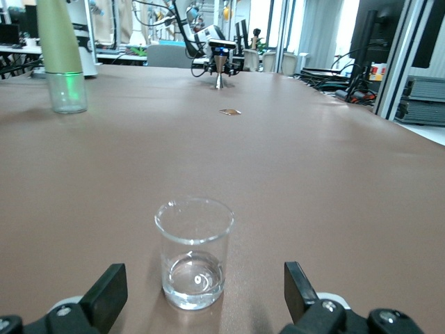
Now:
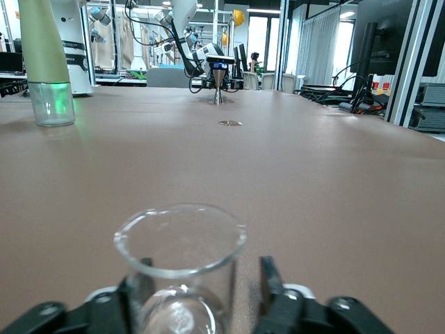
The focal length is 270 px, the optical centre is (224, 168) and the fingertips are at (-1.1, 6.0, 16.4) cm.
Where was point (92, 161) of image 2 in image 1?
[110, 150]
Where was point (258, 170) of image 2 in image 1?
[254, 161]
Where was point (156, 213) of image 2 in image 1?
[176, 204]
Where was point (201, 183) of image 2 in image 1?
[204, 172]
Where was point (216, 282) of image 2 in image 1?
[218, 250]
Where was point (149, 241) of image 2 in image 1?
[172, 221]
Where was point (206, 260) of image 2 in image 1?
[209, 234]
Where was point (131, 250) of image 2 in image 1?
[162, 226]
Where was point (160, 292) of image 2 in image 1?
[180, 253]
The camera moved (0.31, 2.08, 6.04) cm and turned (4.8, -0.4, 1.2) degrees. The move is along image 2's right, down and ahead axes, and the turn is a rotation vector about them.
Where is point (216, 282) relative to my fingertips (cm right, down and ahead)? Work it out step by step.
Match in image 1: (218, 250)
Lens distortion: small
Without the rotation = (218, 250) rotated by (-4.8, 0.4, -1.2) degrees = (222, 275)
Shift in y = 275 − 282 = -7 px, too small to triangulate
Depth ≈ 16.5 cm
Right of the camera = (x − centre x) × depth / focal length = (216 − 224) × 16.5 / 270 = -0.5 cm
Down from the camera = (y − centre y) × depth / focal length = (282 − 168) × 16.5 / 270 = 7.0 cm
Offset = (right, down, depth) − fingertips = (-0.5, 7.0, 16.5) − (-1.1, 6.0, 16.4) = (0.6, 1.0, 0.1) cm
Between the fingers? maybe
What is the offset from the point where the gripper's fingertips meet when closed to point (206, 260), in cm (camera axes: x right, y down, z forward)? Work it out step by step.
Match in image 1: (209, 234)
Lens distortion: small
Without the rotation = (209, 234) rotated by (-4.8, 0.4, -1.2) degrees = (212, 259)
Shift in x = 212 − 206 = 6 px, too small to triangulate
Depth ≈ 18.6 cm
Right of the camera = (x − centre x) × depth / focal length = (206 − 224) × 18.6 / 270 = -1.2 cm
Down from the camera = (y − centre y) × depth / focal length = (260 − 168) × 18.6 / 270 = 6.3 cm
Offset = (right, down, depth) − fingertips = (-1.2, 6.3, 18.6) − (-1.1, 6.0, 16.4) = (-0.1, 0.3, 2.2) cm
Between the fingers? no
